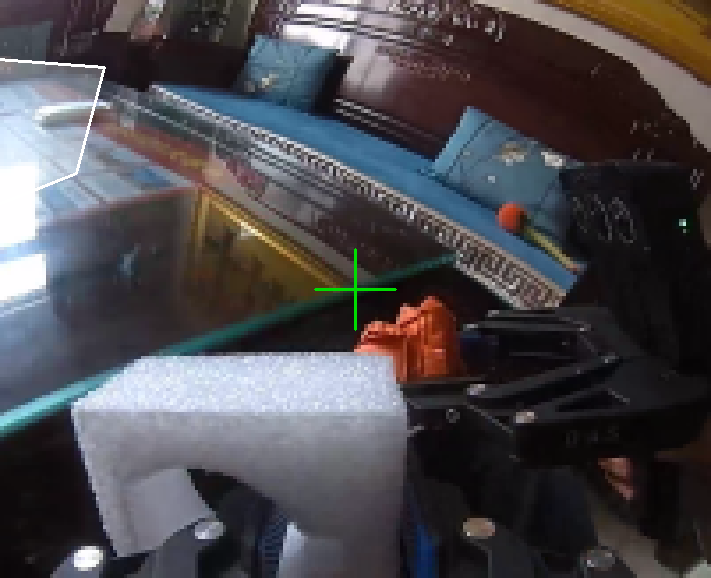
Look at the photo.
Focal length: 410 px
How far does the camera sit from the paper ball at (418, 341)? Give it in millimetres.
194 millimetres

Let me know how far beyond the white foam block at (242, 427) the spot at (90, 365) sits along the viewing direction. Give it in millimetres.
84 millimetres

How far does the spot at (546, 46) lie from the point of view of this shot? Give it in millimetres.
1138 millimetres

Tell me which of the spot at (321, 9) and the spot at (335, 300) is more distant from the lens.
the spot at (321, 9)

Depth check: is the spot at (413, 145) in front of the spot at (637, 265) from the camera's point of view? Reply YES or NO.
NO

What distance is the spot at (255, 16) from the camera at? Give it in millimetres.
1815 millimetres

